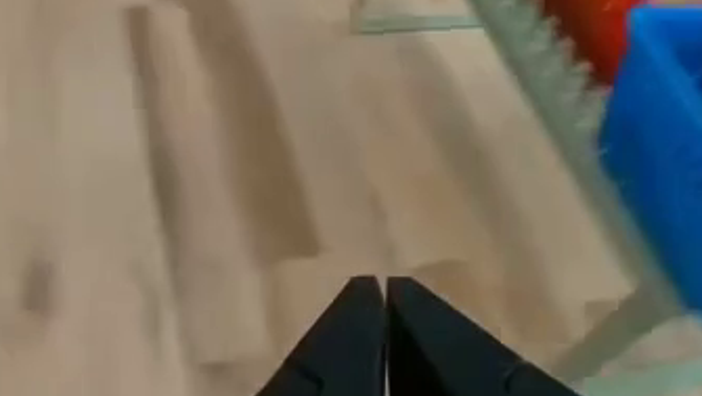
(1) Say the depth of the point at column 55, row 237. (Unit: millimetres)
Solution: Depth: 358 mm.
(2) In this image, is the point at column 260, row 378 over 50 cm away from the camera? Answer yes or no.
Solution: No
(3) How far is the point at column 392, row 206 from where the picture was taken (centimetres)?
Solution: Estimated at 41.7 cm.
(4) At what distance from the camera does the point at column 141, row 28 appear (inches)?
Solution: I'd estimate 18.2 in.
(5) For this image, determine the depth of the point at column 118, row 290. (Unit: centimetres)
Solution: Maybe 34.9 cm.
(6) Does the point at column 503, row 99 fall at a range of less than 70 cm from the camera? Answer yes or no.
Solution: Yes
